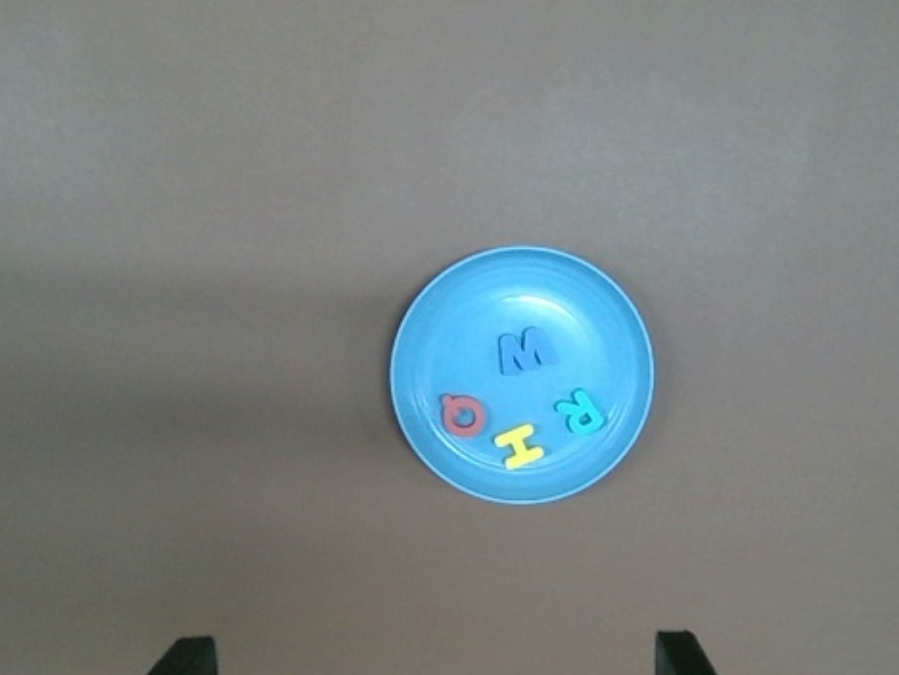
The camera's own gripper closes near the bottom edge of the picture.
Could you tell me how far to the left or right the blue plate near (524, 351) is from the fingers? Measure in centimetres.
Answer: 4.3 centimeters right
